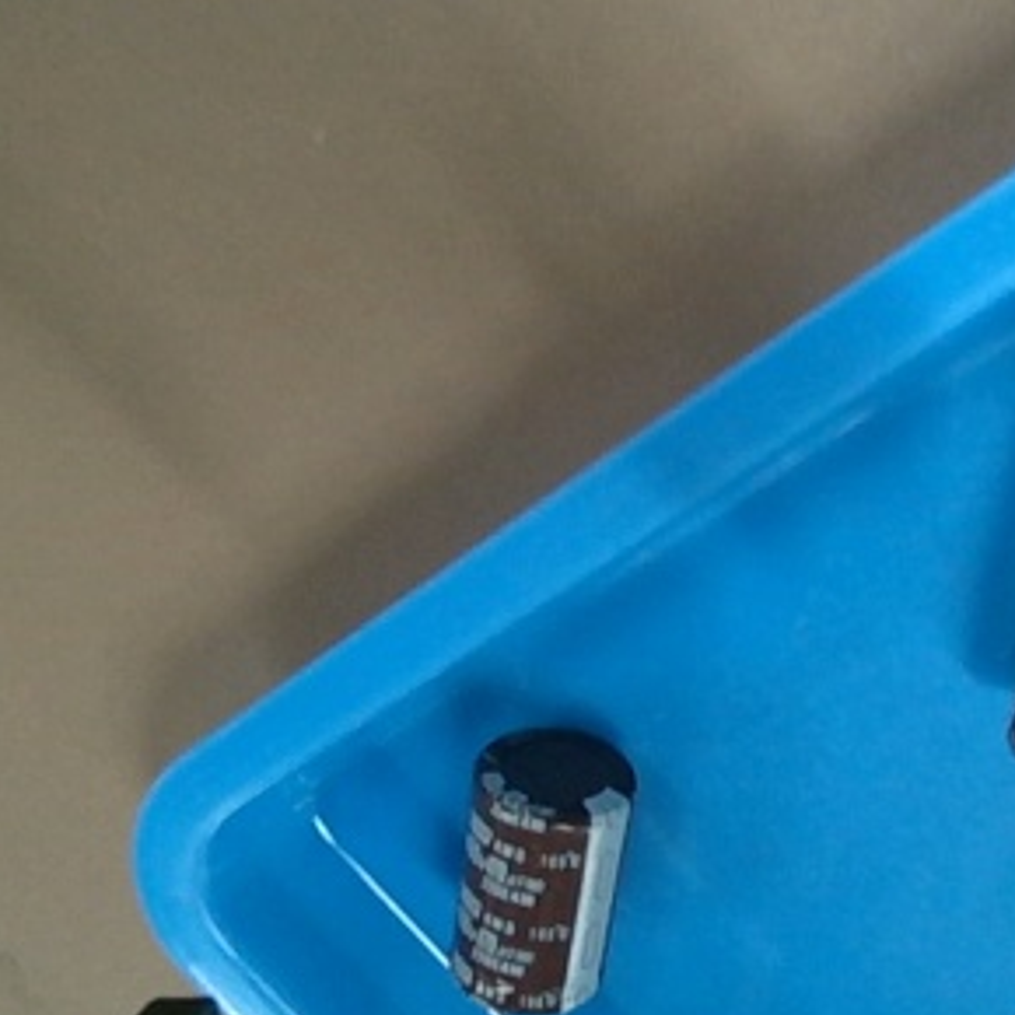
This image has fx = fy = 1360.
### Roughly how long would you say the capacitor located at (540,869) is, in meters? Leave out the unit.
0.052

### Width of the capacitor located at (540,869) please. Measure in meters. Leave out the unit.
0.026

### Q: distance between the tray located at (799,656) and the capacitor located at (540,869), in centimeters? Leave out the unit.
6.0

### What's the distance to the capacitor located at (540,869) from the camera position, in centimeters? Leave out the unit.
23.6

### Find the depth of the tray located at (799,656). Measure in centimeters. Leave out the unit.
24.7

